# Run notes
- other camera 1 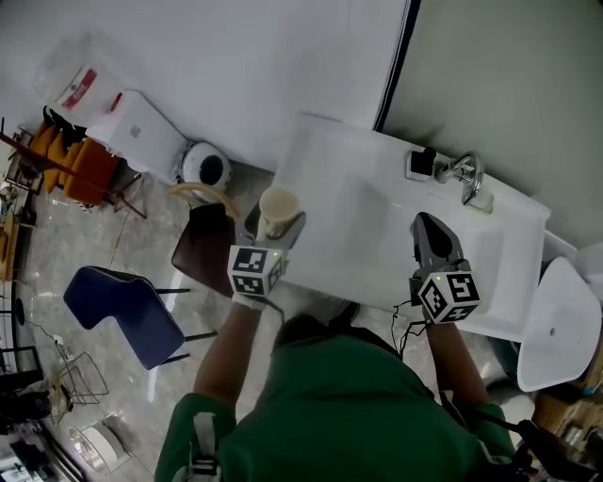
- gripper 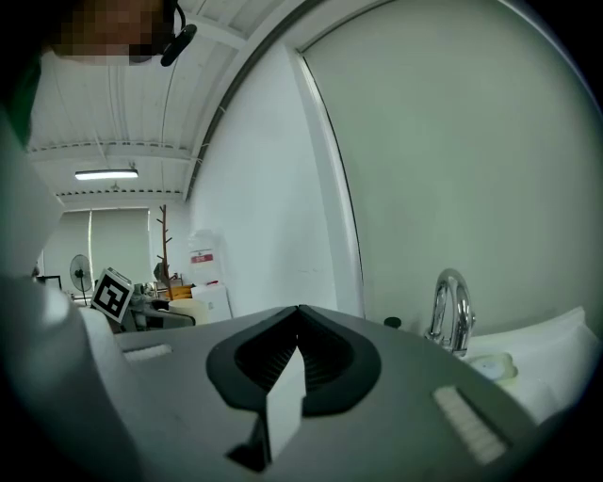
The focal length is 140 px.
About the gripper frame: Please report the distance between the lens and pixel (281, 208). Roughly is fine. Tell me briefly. It's about 600 millimeters away.
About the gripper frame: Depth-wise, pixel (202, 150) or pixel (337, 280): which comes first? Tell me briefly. That would be pixel (337, 280).
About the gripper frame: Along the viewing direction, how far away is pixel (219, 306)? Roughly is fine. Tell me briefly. Maybe 1160 millimeters.
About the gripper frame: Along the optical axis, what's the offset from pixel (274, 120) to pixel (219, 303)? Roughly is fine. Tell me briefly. Depth difference is 532 millimeters.
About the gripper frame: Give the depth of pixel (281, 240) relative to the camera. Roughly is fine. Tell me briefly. Maybe 608 millimeters.
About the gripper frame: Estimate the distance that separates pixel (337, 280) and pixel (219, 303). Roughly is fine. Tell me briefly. It comes to 1244 millimeters.
